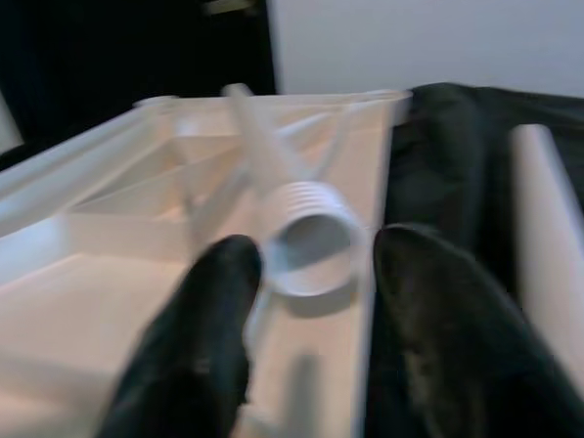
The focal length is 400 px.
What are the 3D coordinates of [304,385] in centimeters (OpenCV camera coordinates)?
(0.4, 5.5, 13.2)

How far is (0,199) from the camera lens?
26.5 cm

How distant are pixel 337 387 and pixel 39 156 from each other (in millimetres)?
316

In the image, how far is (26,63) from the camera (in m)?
0.854

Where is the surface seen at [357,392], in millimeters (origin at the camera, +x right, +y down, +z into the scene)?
(21, 56, 130)

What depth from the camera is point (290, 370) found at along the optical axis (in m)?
0.137

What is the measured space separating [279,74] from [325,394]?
60.3 cm

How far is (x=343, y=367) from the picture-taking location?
0.137 meters

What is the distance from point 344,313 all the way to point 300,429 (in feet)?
0.155

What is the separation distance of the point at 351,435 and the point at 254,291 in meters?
0.058

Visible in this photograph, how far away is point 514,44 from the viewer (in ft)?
1.612

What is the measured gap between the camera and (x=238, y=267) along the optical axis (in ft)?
0.278

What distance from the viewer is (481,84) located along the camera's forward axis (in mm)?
522

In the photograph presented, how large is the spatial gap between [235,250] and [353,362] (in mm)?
72

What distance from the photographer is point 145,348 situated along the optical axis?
0.065 meters

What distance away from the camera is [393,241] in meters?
0.097

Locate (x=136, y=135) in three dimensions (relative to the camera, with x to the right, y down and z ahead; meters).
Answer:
(-0.162, -0.087, 0.407)
